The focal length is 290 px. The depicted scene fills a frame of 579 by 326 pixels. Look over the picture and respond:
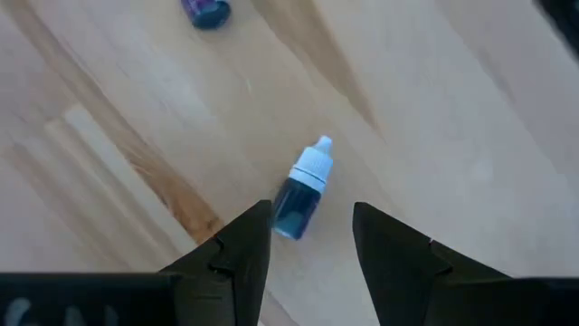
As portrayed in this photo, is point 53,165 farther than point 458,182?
No

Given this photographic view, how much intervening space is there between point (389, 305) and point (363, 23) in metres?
0.142

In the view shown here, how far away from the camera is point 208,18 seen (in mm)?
144

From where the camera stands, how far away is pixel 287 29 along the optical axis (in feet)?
0.504

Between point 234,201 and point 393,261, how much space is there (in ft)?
0.289

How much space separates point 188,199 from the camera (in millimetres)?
142

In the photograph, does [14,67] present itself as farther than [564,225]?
No

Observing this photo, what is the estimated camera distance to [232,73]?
148 mm

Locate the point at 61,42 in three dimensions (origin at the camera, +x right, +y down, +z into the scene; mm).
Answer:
(-110, -59, 138)

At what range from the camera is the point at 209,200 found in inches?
5.64

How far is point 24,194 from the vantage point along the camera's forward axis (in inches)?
5.21

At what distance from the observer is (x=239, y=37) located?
150 millimetres

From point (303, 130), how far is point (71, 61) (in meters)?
0.117

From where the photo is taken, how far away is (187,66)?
5.73 inches

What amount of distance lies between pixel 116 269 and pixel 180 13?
0.129m

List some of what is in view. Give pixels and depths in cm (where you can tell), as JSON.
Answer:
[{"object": "white cap", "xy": [313, 164], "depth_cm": 14.8}, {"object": "purple bottle", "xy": [207, 11]}]

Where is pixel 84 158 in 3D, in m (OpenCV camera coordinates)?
(-0.097, -0.004, 0.137)
